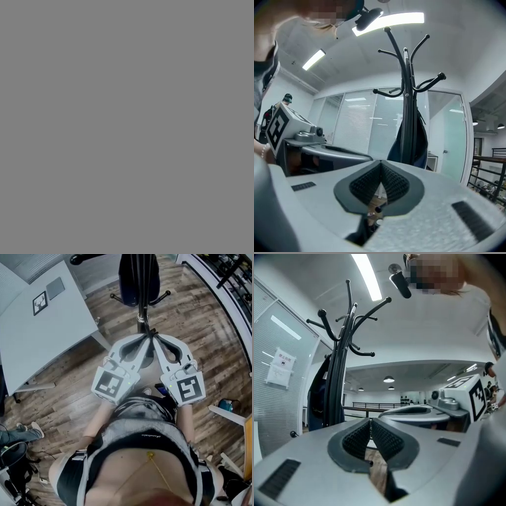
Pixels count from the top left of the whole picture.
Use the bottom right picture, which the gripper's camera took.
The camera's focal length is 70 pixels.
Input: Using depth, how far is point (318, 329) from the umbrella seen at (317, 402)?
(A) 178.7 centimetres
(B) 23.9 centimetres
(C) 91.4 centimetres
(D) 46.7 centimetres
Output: A
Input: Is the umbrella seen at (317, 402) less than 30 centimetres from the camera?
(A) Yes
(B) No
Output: A
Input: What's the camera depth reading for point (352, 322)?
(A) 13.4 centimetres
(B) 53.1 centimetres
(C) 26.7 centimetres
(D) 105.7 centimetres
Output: C
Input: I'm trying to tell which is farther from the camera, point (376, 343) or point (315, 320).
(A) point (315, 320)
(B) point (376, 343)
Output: B
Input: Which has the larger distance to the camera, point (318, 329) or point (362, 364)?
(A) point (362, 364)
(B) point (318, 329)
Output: A
